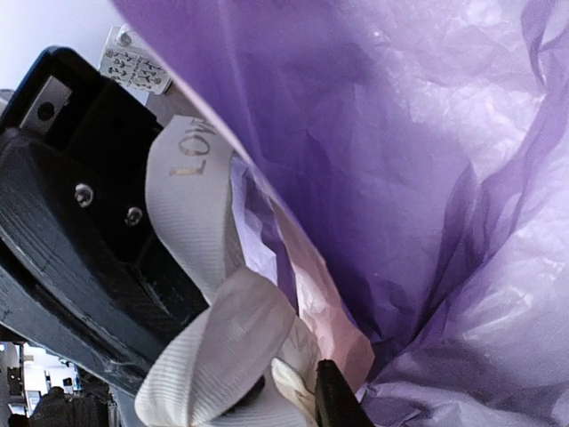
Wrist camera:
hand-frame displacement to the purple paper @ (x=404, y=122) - Right: 29 mm, then up: 79 mm, then forward: 15 mm
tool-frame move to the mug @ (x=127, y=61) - Left: 234 mm, then up: 142 mm, then forward: 345 mm
